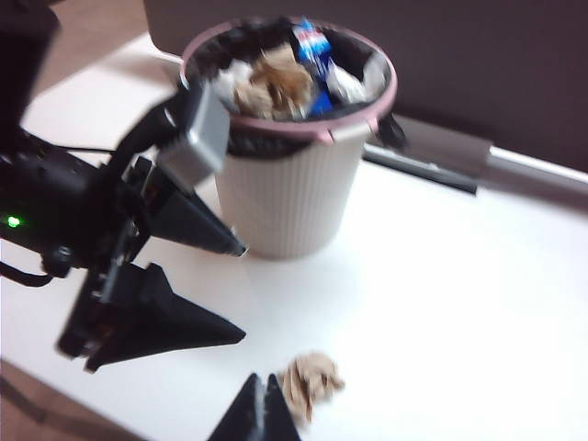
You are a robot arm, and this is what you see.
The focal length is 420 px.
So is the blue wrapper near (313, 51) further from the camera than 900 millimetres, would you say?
No

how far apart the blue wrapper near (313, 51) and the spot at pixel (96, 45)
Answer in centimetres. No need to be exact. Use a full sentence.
The vector from the blue wrapper near (313, 51) to the spot at pixel (96, 45) has a length of 263 centimetres.

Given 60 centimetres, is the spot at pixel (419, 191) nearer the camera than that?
No

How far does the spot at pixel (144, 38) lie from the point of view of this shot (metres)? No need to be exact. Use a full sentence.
The spot at pixel (144, 38) appears at a camera distance of 1.08 metres.

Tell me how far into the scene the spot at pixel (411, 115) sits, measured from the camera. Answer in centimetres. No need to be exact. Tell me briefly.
The depth of the spot at pixel (411, 115) is 82 centimetres.

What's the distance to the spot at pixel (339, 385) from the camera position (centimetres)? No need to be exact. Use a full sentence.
The spot at pixel (339, 385) appears at a camera distance of 48 centimetres.

